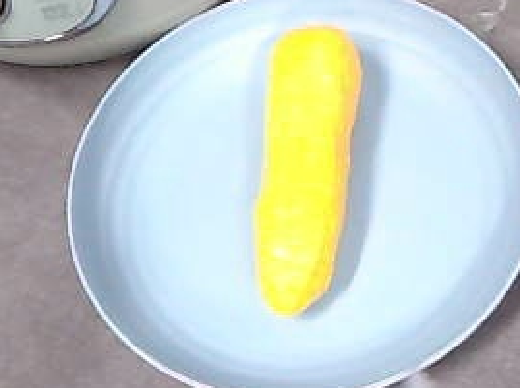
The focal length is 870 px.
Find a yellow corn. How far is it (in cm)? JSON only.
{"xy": [312, 70], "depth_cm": 37.0}
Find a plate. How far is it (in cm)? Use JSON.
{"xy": [445, 172], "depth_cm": 37.4}
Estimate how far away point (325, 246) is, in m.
0.346
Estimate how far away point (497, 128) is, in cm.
37.0
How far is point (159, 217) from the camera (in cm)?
39.5
